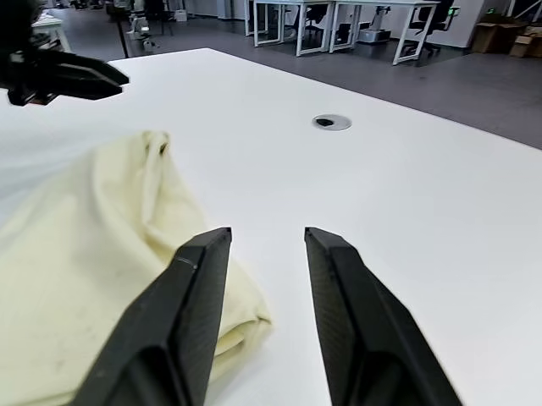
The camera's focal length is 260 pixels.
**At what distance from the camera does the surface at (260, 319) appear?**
14.7 cm from the camera.

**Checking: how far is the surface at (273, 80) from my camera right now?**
55.7 cm from the camera.

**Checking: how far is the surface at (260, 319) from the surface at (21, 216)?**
22.0 cm or so.

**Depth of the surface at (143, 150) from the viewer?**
About 24.0 cm from the camera.

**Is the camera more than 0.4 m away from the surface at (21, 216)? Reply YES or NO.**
NO

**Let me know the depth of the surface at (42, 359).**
I'd say 13.2 cm.

